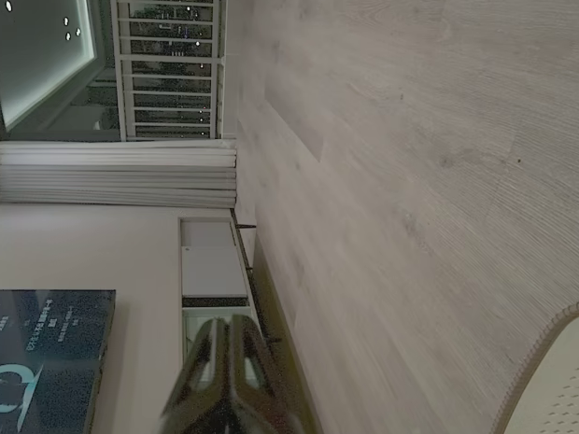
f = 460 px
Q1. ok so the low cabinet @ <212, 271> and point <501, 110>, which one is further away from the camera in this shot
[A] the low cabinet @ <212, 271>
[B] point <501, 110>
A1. A

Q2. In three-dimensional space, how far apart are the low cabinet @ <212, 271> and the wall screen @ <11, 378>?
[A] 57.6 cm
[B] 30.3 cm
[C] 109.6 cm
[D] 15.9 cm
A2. C

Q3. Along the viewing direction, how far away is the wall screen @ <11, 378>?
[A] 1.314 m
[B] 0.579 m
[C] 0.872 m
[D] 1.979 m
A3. D

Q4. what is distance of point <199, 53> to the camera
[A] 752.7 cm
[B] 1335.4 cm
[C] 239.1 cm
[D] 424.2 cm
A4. D

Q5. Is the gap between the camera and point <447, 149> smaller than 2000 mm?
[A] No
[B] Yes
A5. B

